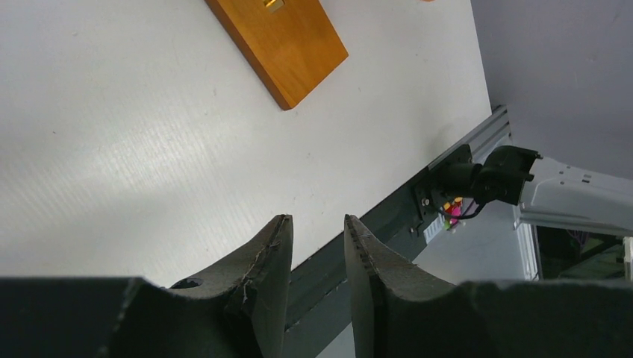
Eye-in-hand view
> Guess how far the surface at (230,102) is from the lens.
34.8 centimetres.
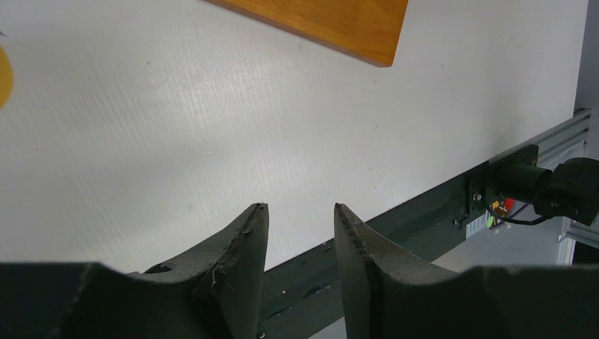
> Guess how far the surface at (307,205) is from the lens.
35.6 centimetres.
